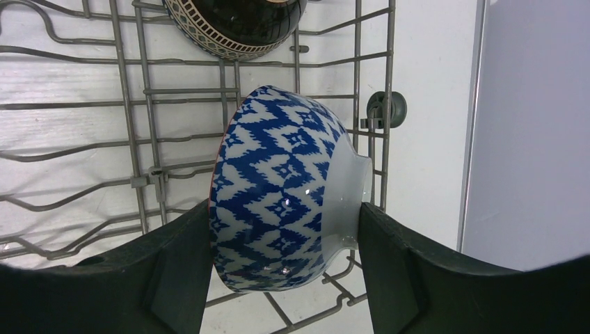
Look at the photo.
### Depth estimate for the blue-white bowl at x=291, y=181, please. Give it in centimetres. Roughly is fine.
11 centimetres

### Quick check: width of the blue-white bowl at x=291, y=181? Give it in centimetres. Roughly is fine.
6 centimetres

